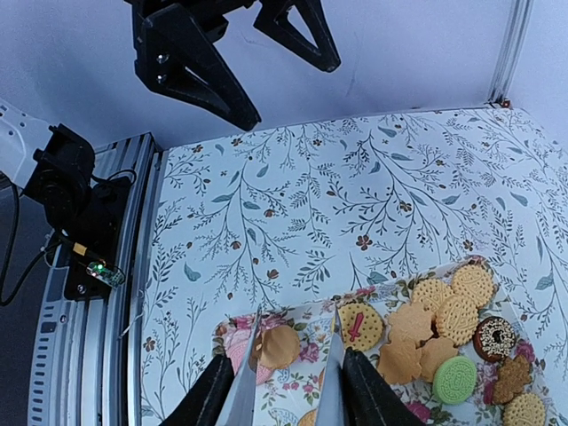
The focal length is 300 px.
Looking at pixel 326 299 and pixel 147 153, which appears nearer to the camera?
pixel 326 299

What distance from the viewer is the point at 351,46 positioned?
0.44 m

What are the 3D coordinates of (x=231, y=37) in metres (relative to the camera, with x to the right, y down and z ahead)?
(-0.083, -0.265, 0.406)

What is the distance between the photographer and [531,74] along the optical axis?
42.4cm

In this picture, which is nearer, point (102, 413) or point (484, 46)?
point (102, 413)

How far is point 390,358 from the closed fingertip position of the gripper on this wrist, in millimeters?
172

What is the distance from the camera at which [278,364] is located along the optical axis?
0.23m

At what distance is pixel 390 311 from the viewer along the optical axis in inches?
10.50

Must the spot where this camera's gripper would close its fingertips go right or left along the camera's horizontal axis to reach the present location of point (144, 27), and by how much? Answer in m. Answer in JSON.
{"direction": "left", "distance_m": 0.069}

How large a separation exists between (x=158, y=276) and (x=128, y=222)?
105 mm

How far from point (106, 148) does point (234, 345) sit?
1.471ft

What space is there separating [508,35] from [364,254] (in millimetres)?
548

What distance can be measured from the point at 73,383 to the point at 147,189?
0.968ft

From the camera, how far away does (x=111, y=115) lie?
465 millimetres

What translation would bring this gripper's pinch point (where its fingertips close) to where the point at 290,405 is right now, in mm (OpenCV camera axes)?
(3, 113, 128)

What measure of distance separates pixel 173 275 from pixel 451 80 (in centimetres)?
59.9

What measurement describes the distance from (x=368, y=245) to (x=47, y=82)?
1.884 ft

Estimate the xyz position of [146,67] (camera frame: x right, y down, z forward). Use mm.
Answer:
(-79, -82, 147)

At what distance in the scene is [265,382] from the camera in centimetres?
23.5

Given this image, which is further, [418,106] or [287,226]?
[418,106]

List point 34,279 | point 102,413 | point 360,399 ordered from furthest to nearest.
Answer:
1. point 34,279
2. point 102,413
3. point 360,399

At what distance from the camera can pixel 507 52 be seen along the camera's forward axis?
1.462 ft

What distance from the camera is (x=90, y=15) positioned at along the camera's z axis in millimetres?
325

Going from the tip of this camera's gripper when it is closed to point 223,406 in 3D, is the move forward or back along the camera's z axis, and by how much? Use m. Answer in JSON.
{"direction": "back", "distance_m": 0.024}

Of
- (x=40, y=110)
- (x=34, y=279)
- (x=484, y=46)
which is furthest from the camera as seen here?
(x=484, y=46)

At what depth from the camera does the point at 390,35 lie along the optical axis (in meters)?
0.43

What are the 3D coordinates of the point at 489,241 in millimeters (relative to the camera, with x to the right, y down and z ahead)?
(243, 37, 302)
